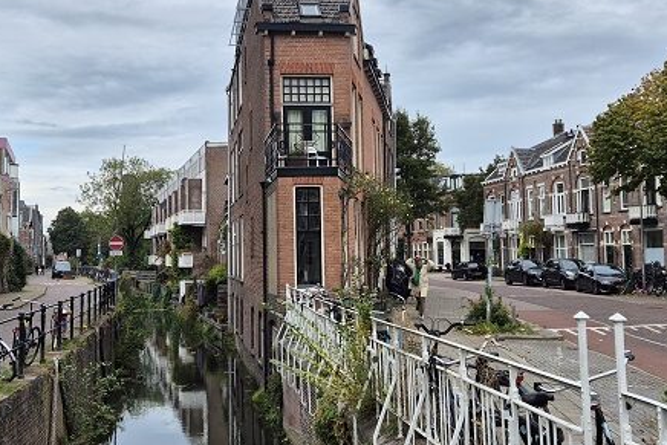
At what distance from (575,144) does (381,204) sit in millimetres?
33209

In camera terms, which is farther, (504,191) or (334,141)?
(504,191)

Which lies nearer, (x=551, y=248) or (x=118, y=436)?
(x=118, y=436)

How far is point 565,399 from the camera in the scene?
8477mm

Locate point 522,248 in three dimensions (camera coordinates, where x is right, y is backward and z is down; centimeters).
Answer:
(1331, -5502, 181)

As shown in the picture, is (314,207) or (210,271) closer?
(314,207)

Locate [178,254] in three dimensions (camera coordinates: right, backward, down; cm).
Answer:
(-1033, -5088, 213)

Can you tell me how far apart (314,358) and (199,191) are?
142 ft

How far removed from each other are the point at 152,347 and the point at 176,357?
3.53 metres

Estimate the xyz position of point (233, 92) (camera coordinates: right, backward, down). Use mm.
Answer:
(-3877, -29479, -5031)

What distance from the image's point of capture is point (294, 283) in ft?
58.2

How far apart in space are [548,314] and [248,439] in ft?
37.6

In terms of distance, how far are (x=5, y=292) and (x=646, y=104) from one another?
31.8m

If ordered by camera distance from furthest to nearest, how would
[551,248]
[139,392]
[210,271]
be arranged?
[551,248], [210,271], [139,392]

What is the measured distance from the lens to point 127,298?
40444 millimetres

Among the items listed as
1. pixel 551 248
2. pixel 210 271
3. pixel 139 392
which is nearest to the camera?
pixel 139 392

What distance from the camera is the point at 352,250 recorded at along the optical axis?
19.4 metres

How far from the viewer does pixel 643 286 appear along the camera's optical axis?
34.3 metres

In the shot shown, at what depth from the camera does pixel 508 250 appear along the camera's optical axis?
6214cm

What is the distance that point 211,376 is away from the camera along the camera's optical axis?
25.0 metres

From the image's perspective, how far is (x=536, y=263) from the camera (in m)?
43.7

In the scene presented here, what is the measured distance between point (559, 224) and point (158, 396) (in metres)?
35.8

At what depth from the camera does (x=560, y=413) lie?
23.8 feet
